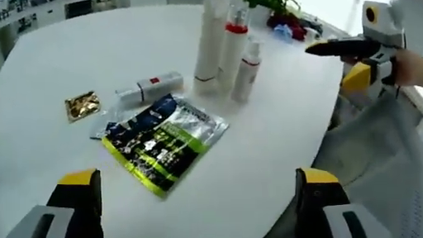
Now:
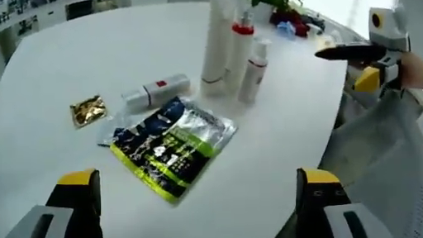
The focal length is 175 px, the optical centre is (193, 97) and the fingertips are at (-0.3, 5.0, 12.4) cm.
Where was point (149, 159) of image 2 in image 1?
[140, 152]
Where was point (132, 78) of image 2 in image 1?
[127, 76]
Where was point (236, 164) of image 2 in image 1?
[227, 161]
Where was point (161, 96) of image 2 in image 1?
[153, 93]
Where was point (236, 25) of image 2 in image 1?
[230, 24]
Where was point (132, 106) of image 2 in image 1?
[125, 101]
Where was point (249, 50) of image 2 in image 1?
[242, 49]
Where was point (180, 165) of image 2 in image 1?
[169, 160]
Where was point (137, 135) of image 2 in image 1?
[128, 130]
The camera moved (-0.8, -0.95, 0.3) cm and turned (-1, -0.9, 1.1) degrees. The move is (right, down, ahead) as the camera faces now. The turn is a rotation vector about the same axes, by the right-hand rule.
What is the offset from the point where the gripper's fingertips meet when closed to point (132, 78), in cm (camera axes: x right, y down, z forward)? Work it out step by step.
Same point in image 1: (127, 76)
Lens distortion: small
With the camera's turn undone = (127, 76) rotated by (1, 0.9, -1.1) degrees = (130, 74)
Shift in y = 74 − 78 = -4 px, too small to triangulate
Estimated depth ≈ 34.7 cm
Right of the camera ≈ -12.5 cm
Down from the camera ≈ -3.8 cm
From the fingertips = (right, down, depth) − fingertips = (-12.5, -3.8, 34.7) − (-0.3, 5.0, 12.4) = (-12.2, -8.8, 22.3) cm
Would closing now pinch that exact spot? no
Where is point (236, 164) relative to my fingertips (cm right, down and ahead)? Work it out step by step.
Same point in image 1: (227, 161)
Lens distortion: small
With the camera's turn undone = (227, 161) rotated by (1, 0.9, -1.1) degrees = (231, 157)
Shift in y = 157 − 164 = -7 px, too small to triangulate
Estimated depth ≈ 21.8 cm
Right of the camera ≈ 5.8 cm
Down from the camera ≈ 9.1 cm
From the fingertips = (right, down, depth) − fingertips = (5.8, 9.1, 21.8) − (-0.3, 5.0, 12.4) = (6.1, 4.1, 9.4) cm
Would closing now pinch that exact spot? no
